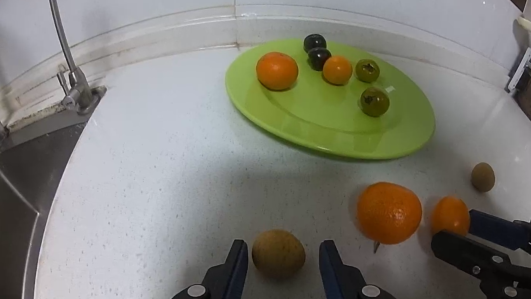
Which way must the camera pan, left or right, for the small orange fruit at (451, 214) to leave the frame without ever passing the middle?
left
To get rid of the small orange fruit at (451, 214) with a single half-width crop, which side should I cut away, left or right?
right
